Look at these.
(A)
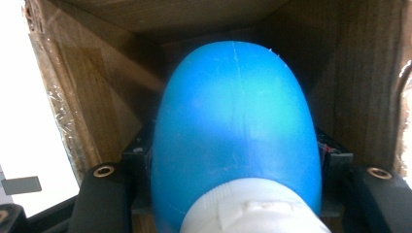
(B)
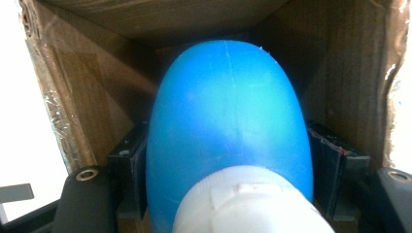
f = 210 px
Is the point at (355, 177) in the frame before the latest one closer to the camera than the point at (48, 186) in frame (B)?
yep
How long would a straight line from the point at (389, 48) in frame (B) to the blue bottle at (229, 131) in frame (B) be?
5.5 cm
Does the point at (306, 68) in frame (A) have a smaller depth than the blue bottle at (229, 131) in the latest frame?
nope
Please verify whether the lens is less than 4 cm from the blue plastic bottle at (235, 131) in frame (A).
nope
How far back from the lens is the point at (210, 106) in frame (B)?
6.6 cm
